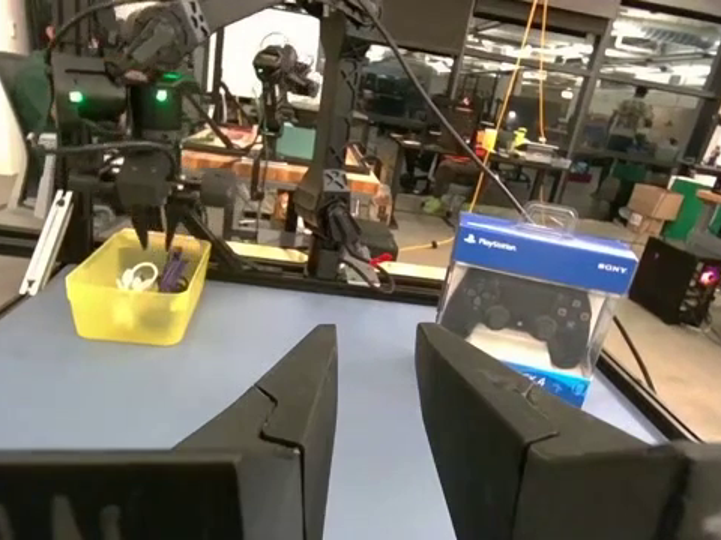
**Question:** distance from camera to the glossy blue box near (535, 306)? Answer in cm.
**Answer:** The distance between the lens and the glossy blue box near (535, 306) is 51.0 cm.

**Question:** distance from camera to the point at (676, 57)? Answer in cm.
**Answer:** The distance between the lens and the point at (676, 57) is 450.8 cm.

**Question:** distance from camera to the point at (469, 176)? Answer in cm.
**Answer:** The distance between the lens and the point at (469, 176) is 409.4 cm.

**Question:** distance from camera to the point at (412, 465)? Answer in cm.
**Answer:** The distance between the lens and the point at (412, 465) is 41.4 cm.

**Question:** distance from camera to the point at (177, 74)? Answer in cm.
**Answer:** The distance between the lens and the point at (177, 74) is 51.7 cm.

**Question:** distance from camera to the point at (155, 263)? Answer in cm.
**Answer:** The distance between the lens and the point at (155, 263) is 64.9 cm.

